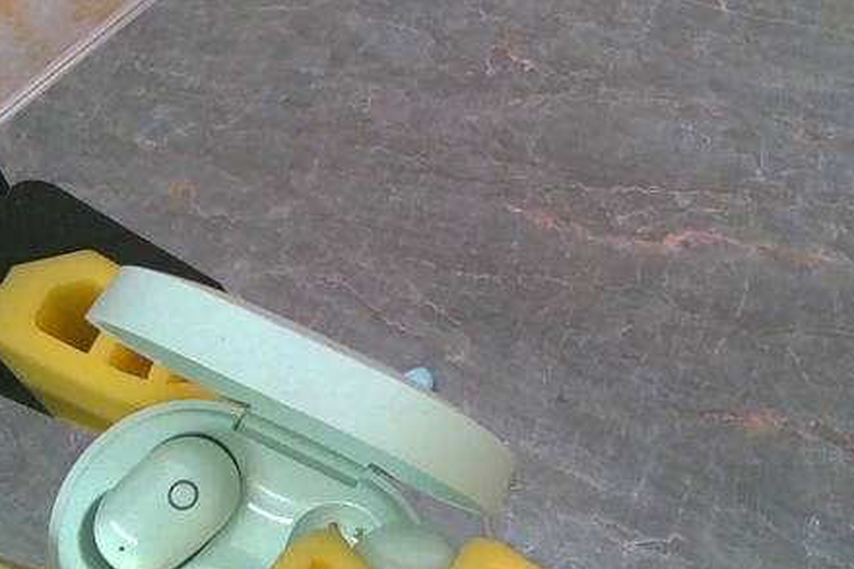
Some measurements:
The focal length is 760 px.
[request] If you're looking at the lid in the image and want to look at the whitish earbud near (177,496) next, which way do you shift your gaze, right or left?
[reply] left
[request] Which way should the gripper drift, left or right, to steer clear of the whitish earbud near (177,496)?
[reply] right
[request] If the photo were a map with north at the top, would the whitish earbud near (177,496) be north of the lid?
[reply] no
